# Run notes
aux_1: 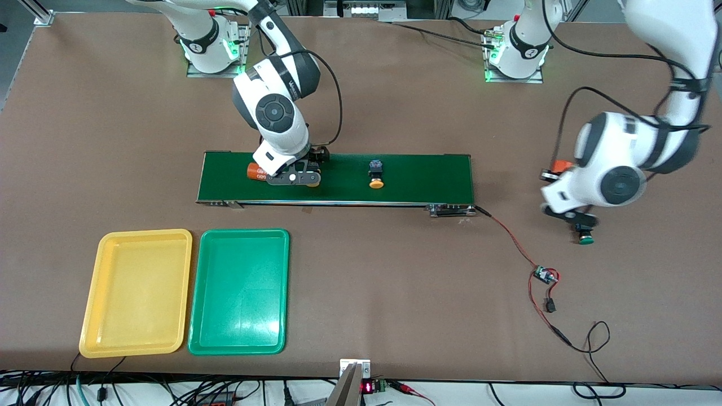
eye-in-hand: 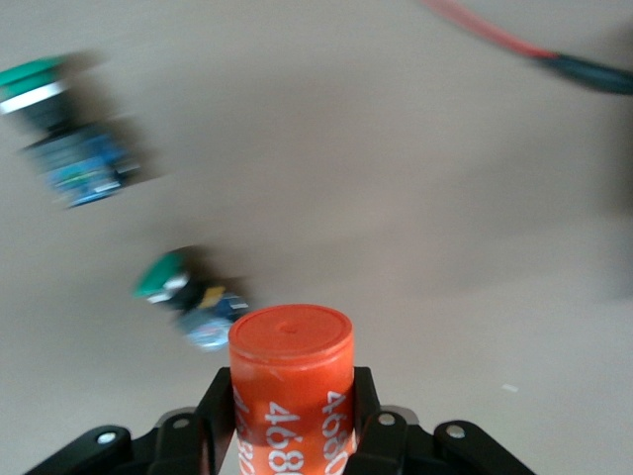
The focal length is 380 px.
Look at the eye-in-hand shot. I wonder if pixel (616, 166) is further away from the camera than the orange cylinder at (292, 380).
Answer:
Yes.
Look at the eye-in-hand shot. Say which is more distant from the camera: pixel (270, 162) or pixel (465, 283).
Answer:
It would be pixel (465, 283).
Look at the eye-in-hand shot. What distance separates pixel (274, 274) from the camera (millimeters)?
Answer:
Looks like 290 millimeters.
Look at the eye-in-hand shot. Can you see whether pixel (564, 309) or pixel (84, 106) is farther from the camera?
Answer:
Pixel (564, 309) is farther.
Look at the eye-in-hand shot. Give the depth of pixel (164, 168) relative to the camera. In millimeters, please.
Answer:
The camera is 250 millimeters from pixel (164, 168).
